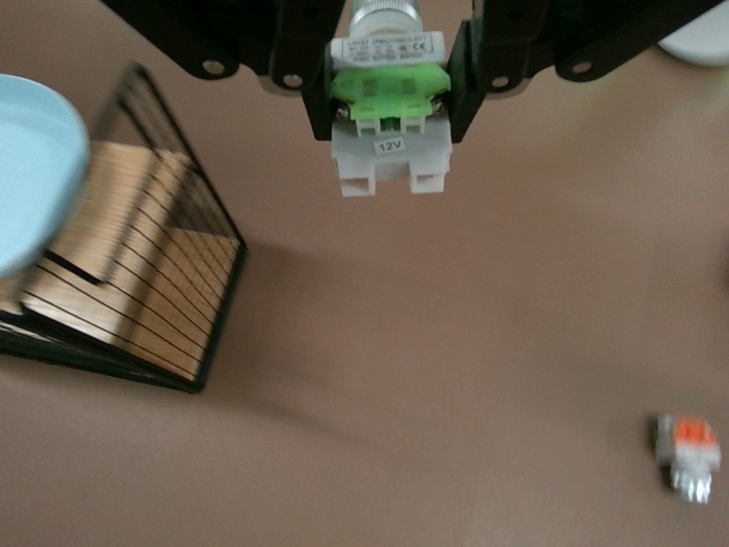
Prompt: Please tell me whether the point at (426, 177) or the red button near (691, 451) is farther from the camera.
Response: the red button near (691, 451)

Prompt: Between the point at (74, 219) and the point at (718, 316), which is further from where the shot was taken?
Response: the point at (718, 316)

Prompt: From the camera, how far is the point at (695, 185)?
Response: about 51.5 cm

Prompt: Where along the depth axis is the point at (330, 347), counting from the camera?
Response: about 43.7 cm

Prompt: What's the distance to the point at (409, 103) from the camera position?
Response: about 13.7 cm

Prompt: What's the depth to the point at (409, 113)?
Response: about 13.6 cm

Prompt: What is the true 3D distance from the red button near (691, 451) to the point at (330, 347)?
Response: about 32.9 cm

